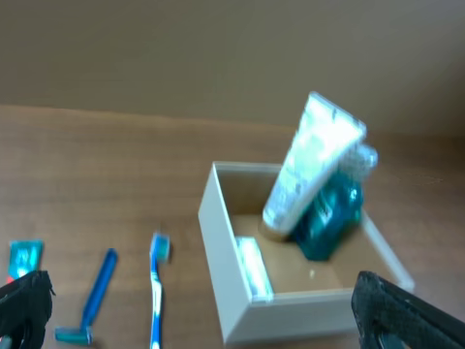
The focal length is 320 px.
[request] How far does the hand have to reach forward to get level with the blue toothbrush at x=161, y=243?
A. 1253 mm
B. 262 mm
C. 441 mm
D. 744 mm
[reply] B. 262 mm
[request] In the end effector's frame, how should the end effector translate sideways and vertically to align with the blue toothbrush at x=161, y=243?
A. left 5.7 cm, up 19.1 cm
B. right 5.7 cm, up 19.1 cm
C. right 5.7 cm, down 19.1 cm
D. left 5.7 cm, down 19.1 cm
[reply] D. left 5.7 cm, down 19.1 cm
